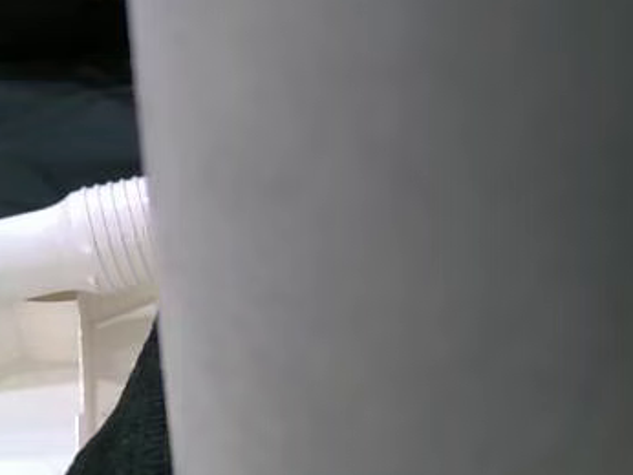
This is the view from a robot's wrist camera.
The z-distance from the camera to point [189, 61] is 5.3 cm.
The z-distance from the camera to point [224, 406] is 6.0 cm.
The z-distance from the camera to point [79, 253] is 21.5 cm.
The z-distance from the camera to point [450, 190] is 4.7 cm.
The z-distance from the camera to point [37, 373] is 22.0 cm.
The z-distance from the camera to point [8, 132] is 35.2 cm.
